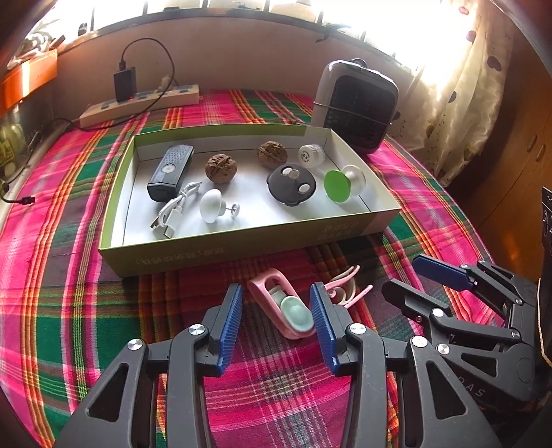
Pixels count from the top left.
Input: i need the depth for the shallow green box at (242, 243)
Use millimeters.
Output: about 133 millimeters
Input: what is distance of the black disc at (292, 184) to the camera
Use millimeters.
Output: about 186 millimeters
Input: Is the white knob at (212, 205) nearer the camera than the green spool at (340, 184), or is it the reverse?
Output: the white knob
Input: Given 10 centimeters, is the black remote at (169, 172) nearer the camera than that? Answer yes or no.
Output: no
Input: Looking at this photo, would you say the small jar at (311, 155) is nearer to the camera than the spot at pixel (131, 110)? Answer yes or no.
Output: yes
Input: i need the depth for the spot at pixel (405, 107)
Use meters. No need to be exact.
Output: about 0.55 meters
